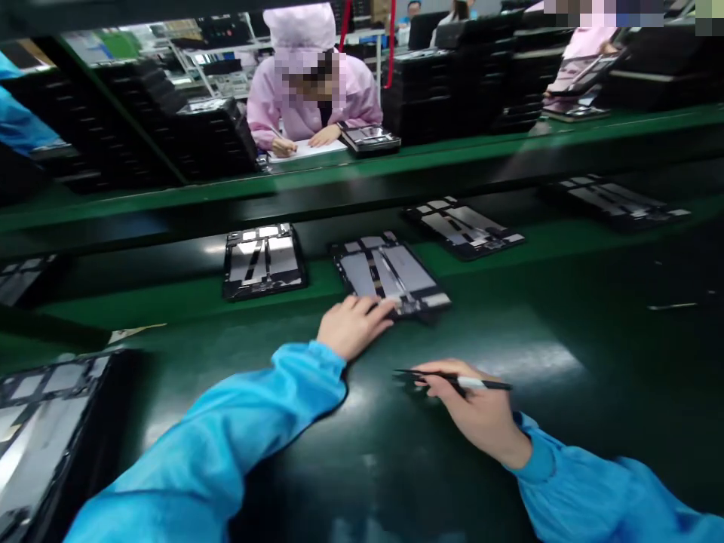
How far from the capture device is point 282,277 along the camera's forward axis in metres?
0.45

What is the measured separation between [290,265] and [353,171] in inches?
23.13

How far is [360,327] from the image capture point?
0.32 metres

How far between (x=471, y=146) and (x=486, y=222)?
22.18 inches

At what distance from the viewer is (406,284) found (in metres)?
0.41

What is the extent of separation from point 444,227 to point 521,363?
0.36m

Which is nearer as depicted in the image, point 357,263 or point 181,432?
point 181,432

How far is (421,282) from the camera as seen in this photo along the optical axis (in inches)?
16.33

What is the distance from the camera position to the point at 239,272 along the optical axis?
464mm

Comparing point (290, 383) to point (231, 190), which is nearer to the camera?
point (290, 383)

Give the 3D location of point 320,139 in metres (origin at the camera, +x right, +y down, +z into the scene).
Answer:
(-0.165, -0.698, 0.958)

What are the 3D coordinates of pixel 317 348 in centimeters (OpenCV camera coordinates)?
(-5.8, 13.3, 31.0)

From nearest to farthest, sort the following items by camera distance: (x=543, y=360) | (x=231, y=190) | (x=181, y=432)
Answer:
1. (x=181, y=432)
2. (x=543, y=360)
3. (x=231, y=190)

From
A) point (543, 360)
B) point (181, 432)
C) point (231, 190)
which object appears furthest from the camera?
point (231, 190)

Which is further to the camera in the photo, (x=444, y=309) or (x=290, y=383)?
(x=444, y=309)

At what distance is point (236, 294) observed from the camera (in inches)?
16.93

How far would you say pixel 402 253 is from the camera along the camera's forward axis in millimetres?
470

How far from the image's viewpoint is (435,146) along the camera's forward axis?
0.88 meters

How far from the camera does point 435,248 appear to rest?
1.610 feet

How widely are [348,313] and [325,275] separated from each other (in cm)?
14.5

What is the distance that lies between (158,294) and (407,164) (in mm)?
889

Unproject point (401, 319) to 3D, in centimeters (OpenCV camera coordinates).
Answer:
(6.3, 10.4, 39.2)

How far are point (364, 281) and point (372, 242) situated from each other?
0.416ft
